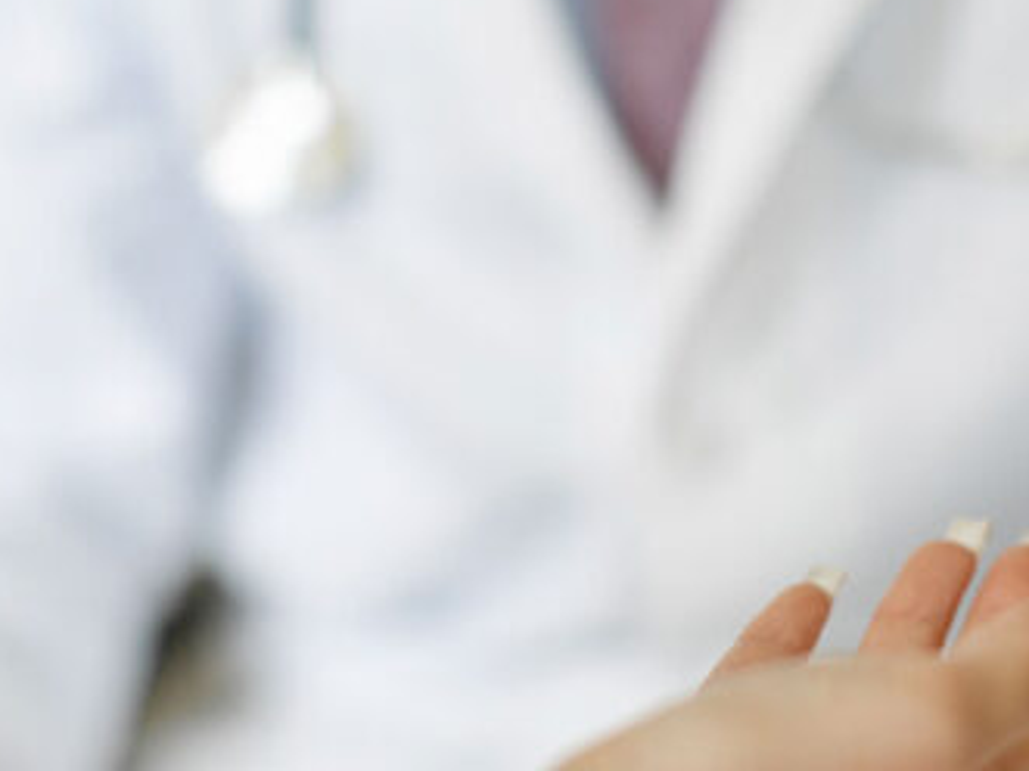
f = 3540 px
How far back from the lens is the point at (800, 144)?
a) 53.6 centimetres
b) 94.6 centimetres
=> b
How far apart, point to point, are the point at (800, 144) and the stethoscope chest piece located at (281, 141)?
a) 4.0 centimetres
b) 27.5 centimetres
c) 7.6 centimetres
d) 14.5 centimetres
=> d
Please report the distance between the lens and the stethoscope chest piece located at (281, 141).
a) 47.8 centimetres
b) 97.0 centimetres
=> b
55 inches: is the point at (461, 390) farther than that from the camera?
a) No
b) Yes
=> a
